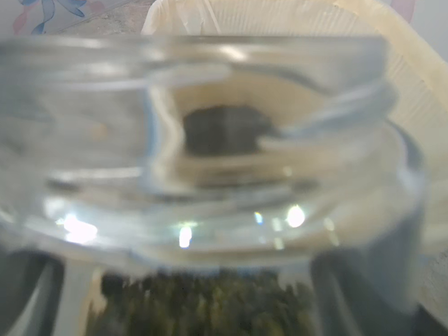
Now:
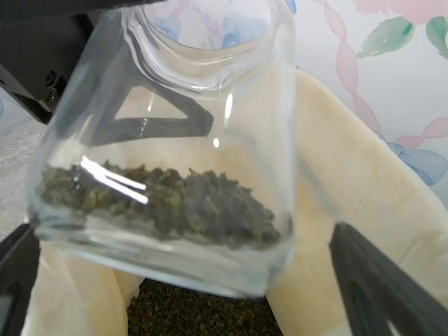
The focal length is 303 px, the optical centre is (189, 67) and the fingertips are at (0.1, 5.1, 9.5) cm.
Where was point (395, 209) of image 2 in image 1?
out of view
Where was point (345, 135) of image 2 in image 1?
[409, 58]
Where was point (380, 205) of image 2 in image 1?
[435, 119]
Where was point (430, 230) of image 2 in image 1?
out of view
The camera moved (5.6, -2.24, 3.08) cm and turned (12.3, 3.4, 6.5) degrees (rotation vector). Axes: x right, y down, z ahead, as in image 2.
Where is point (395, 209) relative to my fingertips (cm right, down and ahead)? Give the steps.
In image 1: out of view, so can't triangulate
Depth by eye ≈ 21.0 cm
Right of the camera ≈ 14.3 cm
Down from the camera ≈ 9.3 cm
From the fingertips = (right, down, depth) − fingertips = (14.3, 9.3, 21.0) − (0.1, 5.1, 9.5) = (14.2, 4.2, 11.5) cm
Between the fingers? no
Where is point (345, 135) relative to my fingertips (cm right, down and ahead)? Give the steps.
In image 1: (409, 58)
Lens distortion: small
Corrected for the turn = (409, 58) rotated by (-12.3, -3.4, -6.5) degrees = (386, 99)
Parallax in x = 386 − 345 = 41 px
Pixels from centre = 386 − 189 = 197 px
Depth = (focal length × move right − pixels from centre × move ahead) / parallax = (303 × 5.6 − 197 × 3.08) / 41 = (1696.8 − 606.76) / 41 = 1090.04 / 41 = 26.6 cm
Right of the camera ≈ 13.8 cm
Down from the camera ≈ 5.7 cm
From the fingertips = (right, down, depth) − fingertips = (13.8, 5.7, 26.6) − (0.1, 5.1, 9.5) = (13.7, 0.6, 17.1) cm
Between the fingers? no
